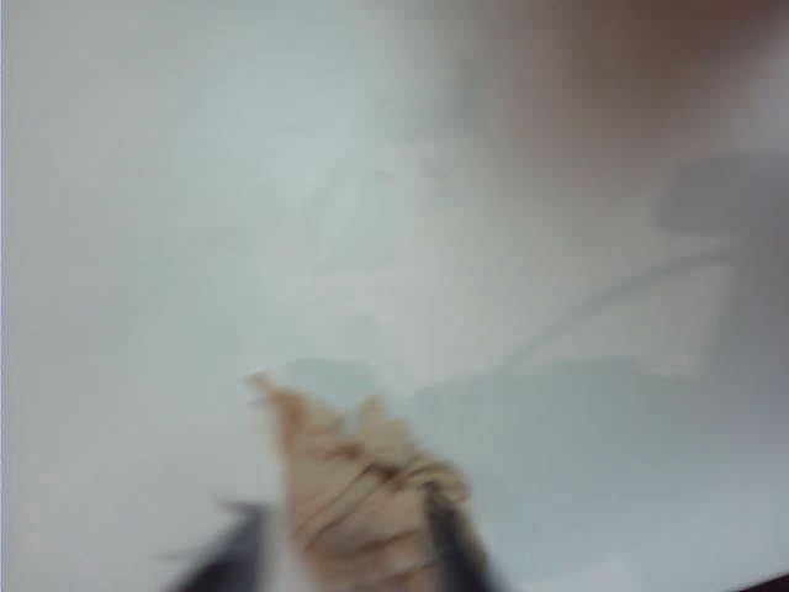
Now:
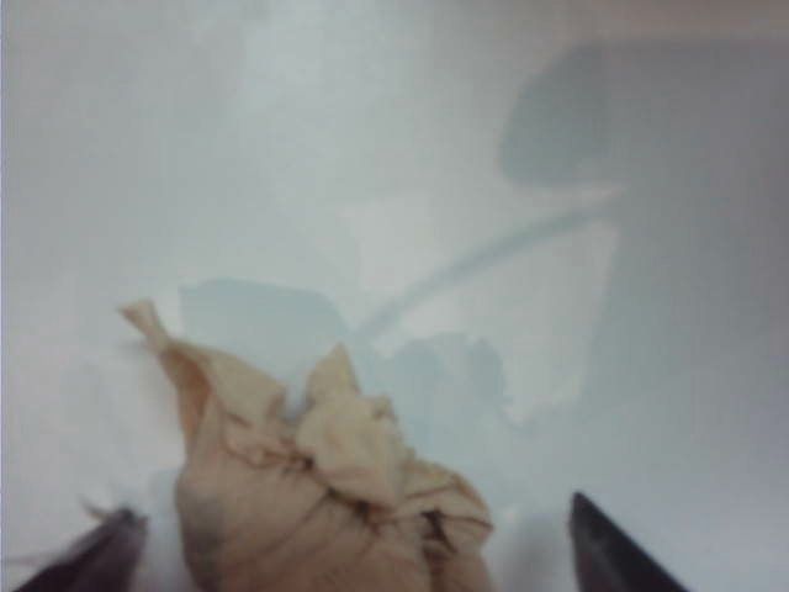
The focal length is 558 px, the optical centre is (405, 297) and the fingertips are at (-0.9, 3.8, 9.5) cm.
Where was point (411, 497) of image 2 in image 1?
[416, 472]
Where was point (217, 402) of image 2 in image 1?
[306, 421]
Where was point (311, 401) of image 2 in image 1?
[359, 422]
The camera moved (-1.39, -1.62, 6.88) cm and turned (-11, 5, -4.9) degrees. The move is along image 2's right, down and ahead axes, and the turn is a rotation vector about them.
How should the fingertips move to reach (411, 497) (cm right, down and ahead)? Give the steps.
Match in image 1: (416, 472)
Lens distortion: small
Corrected for the turn = (416, 472) rotated by (11, -5, 4.9) degrees = (358, 358)
Shift in y = 358 - 497 = -139 px
Pixels from centre = 358 - 297 = 61 px
Depth = (focal length * move down - pixels from centre * move ahead) / shift = (558 * (-1.62) - 61 * 6.88) / (-139) = (-903.96 - 419.68) / (-139) = -1323.64 / (-139) = 9.5 cm
Right of the camera = (x - centre x) * depth / focal length = (411 - 405) * 9.5 / 558 = 0.1 cm
Down from the camera = (y - centre y) * depth / focal length = (497 - 297) * 9.5 / 558 = 3.4 cm
Offset = (right, down, depth) - fingertips = (0.1, 3.4, 9.5) - (-0.9, 3.8, 9.5) = (1.0, -0.4, 0.0) cm
Between the fingers? yes
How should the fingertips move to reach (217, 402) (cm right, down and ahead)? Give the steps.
Match in image 1: (306, 421)
Lens distortion: small
Corrected for the turn = (306, 421) rotated by (11, -5, 4.9) degrees = (252, 302)
Shift in y = 302 - 402 = -100 px
Pixels from centre = 302 - 297 = 5 px
Depth = (focal length * move down - pixels from centre * move ahead) / shift = (558 * (-1.62) - 5 * 6.88) / (-100) = (-903.96 - 34.4) / (-100) = -938.36 / (-100) = 9.4 cm
Right of the camera = (x - centre x) * depth / focal length = (217 - 405) * 9.4 / 558 = -3.2 cm
Down from the camera = (y - centre y) * depth / focal length = (402 - 297) * 9.4 / 558 = 1.8 cm
Offset = (right, down, depth) - fingertips = (-3.2, 1.8, 9.4) - (-0.9, 3.8, 9.5) = (-2.3, -2.0, -0.1) cm
Between the fingers? maybe
